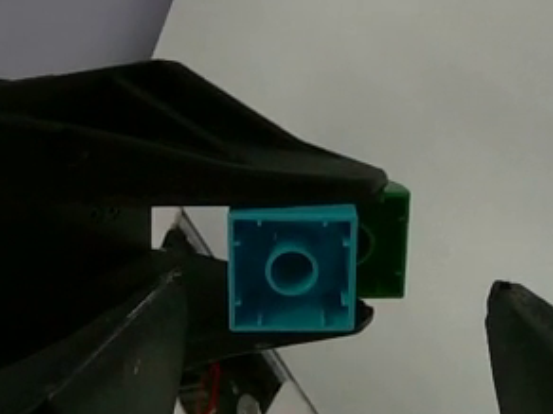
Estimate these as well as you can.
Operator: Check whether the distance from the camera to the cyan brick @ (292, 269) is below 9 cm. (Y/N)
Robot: N.
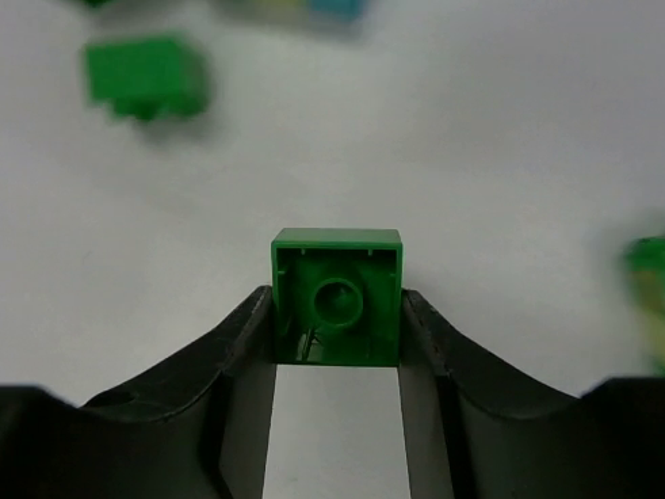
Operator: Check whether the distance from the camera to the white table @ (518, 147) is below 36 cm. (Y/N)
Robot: Y.
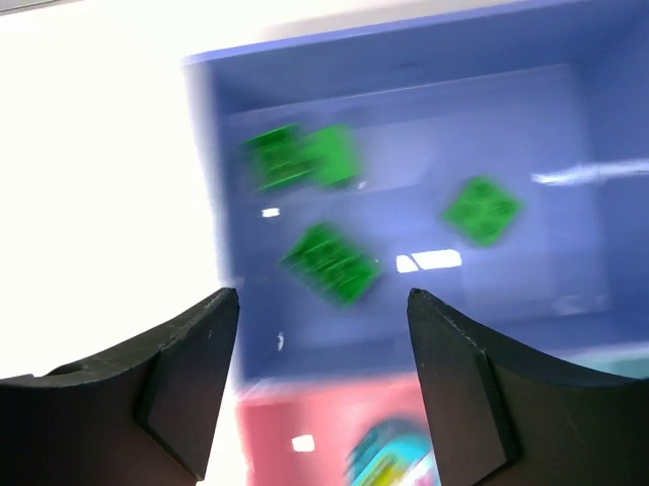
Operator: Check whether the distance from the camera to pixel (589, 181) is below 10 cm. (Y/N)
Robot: N.
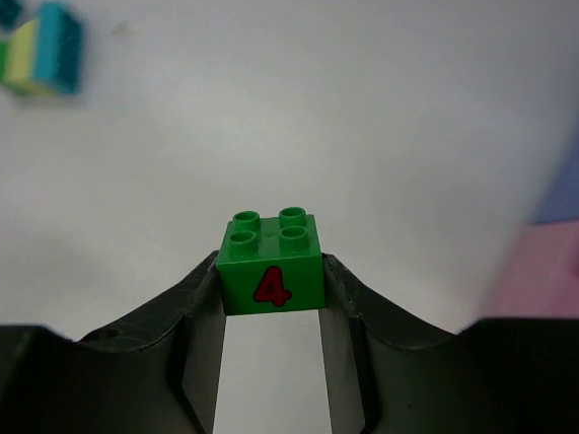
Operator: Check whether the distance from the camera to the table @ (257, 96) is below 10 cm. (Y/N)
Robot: N.
